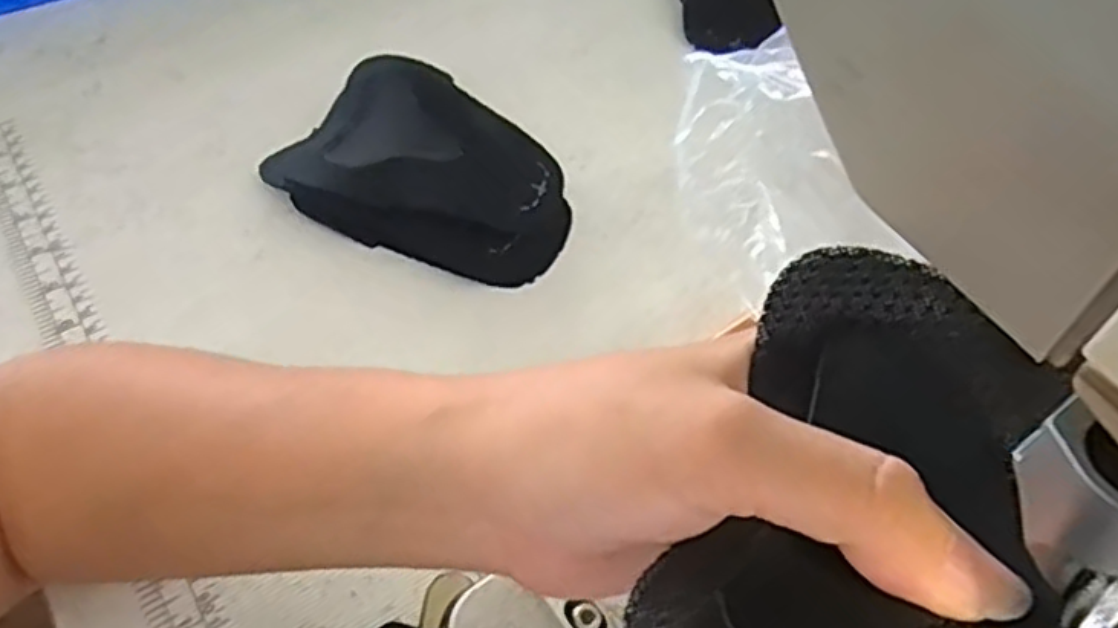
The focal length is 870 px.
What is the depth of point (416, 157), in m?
0.439
